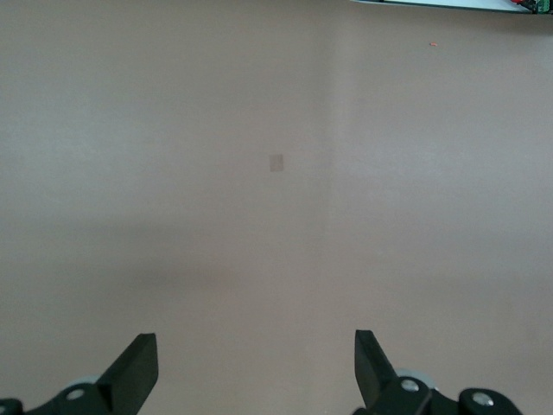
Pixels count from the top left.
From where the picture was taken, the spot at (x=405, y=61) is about 0.58 m away.
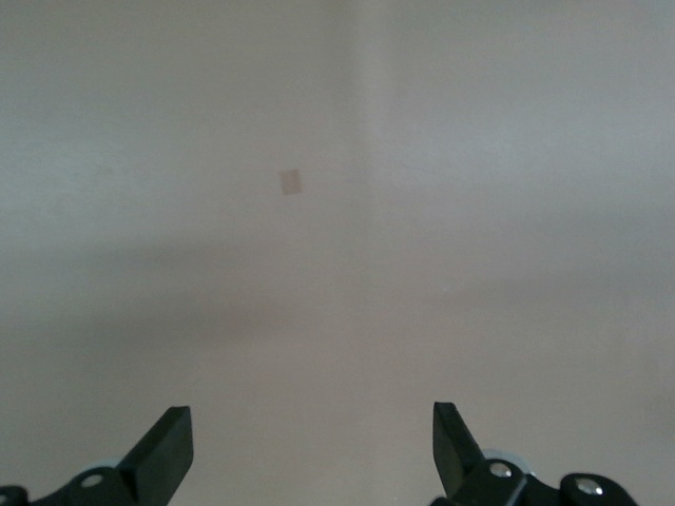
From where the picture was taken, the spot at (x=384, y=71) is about 0.50 m away.
